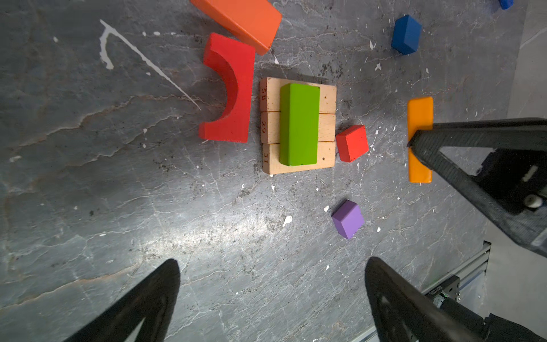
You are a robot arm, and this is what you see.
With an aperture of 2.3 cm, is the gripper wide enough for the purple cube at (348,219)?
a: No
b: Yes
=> a
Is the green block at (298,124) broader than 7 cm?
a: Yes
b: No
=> b
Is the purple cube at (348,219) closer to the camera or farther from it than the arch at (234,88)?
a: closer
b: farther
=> b
